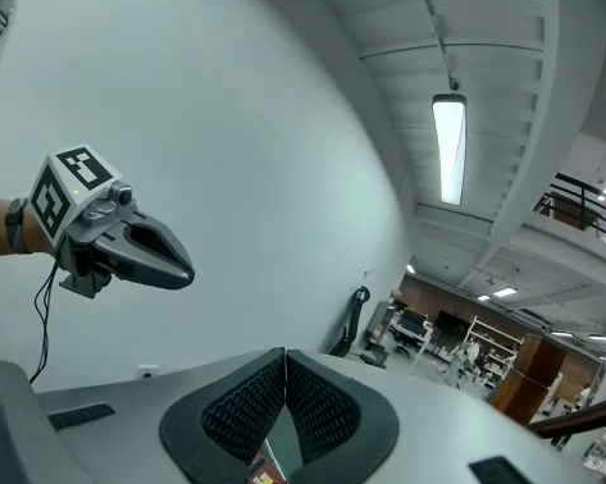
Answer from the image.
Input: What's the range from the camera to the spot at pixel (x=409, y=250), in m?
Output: 3.132 m
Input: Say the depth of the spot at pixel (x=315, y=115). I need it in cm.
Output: 92.5 cm
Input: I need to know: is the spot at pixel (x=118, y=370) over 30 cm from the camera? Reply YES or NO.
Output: YES
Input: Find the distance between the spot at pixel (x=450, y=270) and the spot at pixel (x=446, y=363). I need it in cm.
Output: 278.0 cm
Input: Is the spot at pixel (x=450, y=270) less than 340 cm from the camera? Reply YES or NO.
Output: NO
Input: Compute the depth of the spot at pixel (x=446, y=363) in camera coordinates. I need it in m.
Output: 4.491 m
